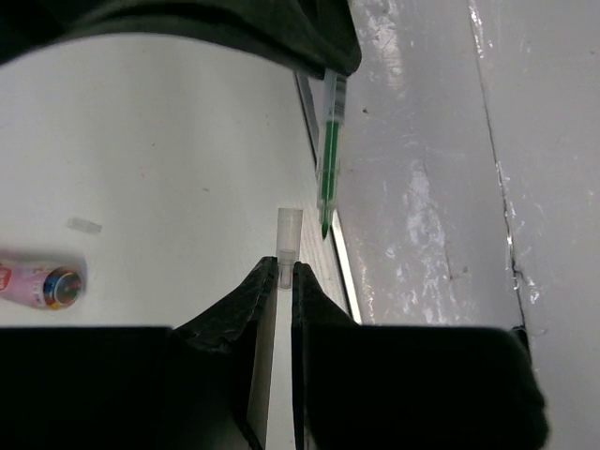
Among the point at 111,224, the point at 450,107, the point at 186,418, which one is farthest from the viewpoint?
the point at 111,224

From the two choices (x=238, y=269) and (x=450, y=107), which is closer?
(x=450, y=107)

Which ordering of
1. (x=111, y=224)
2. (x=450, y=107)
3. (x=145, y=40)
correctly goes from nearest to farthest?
(x=450, y=107) < (x=145, y=40) < (x=111, y=224)

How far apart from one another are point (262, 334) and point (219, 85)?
31.8 centimetres

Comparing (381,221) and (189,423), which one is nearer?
(189,423)

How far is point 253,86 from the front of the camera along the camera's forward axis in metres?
0.345

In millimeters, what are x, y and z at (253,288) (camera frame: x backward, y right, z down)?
(-110, -14, 18)

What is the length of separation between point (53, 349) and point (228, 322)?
0.053 meters

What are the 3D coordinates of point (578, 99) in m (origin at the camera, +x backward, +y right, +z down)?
(-0.313, 0.240, -0.110)

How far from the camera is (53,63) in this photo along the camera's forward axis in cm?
36.7

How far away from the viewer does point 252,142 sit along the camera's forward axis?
353mm

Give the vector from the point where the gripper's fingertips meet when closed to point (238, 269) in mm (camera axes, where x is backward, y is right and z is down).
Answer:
(-223, -56, 25)

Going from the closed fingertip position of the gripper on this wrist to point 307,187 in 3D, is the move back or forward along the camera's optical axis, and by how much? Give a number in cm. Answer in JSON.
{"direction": "forward", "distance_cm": 20.3}

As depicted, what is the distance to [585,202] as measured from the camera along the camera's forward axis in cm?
32.3

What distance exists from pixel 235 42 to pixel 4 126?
0.398m

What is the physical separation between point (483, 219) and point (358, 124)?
0.143 m

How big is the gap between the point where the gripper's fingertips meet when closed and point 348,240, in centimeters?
20.7

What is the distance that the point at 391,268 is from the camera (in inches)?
13.69

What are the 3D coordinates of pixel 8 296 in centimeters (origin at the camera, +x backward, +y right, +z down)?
(-36.5, -29.2, 6.9)

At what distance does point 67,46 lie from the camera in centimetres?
36.2

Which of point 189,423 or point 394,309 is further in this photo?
point 394,309

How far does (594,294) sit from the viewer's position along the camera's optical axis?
332mm

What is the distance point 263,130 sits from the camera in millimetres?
350

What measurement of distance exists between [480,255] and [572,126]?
13.5 cm

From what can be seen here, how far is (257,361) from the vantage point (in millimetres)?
69

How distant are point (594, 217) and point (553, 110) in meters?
0.102

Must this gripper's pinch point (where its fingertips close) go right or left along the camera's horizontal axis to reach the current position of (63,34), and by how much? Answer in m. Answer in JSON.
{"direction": "left", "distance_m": 0.042}
